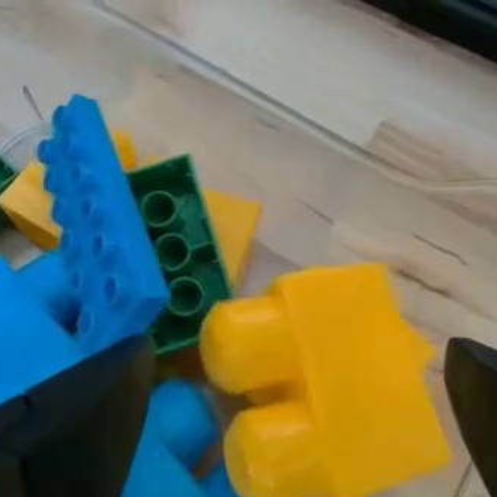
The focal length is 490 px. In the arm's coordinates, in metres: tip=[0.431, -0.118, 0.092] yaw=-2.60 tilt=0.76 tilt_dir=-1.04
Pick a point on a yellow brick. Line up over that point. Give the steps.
Yellow brick: at (323, 374)
Going straight down, the gripper lands at: (288, 385)
Gap right in the picture ≈ 0.010 m
Gap up in the picture ≈ 0.002 m
Picture right, in the arm's axes = (cos(yaw), sin(yaw)) = (cos(-2.60), sin(-2.60)) = (-0.857, -0.516)
Picture up, in the arm's axes = (-sin(yaw), cos(yaw)) = (0.516, -0.857)
Move = gap right · picture right + gap up · picture up = 0.010 · (-0.857, -0.516) + 0.002 · (0.516, -0.857) = (-0.008, -0.007) m
New position = tip + move = (0.431, -0.118) + (-0.008, -0.007) = (0.423, -0.125) m
Distance to move = √((-0.008)² + (-0.007)²) = 0.011 m
Lined up already (within 0.02 m)? 0.011 < 0.02, so yes
